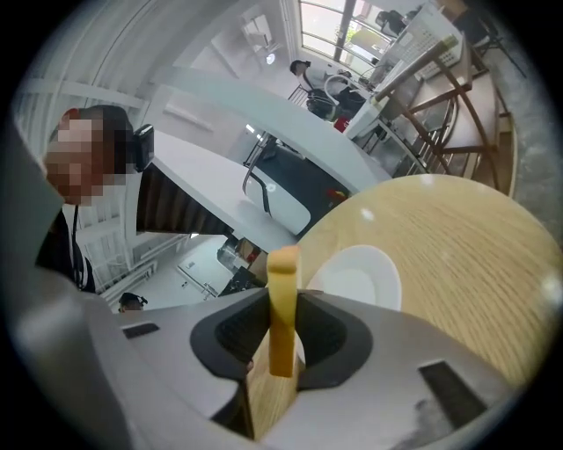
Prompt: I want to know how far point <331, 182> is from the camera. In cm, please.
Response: 106.7 centimeters

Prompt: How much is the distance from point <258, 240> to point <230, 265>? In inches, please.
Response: 56.8 inches

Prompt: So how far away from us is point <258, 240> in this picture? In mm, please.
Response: 1138 millimeters

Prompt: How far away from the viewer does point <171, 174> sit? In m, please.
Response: 1.075 meters

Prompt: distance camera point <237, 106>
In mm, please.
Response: 647 millimeters

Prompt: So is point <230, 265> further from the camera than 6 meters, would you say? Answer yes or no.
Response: No

